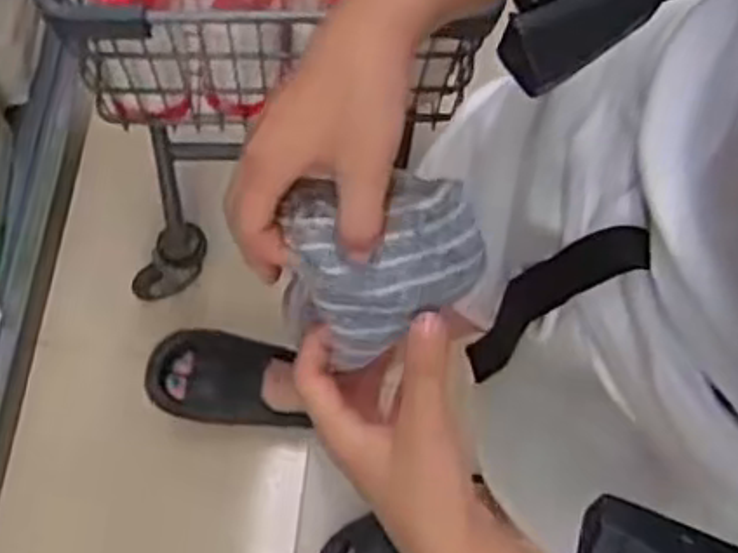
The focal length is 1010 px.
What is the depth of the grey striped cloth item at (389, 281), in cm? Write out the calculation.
Edge pixels: (290, 269), (484, 269)
Actual span ≈ 8.8 cm
Span in the image = 484 - 290 = 194 px
Depth = focal length * actual span / span in the image = 1010 * 8.8 / 194 = 45.8 cm
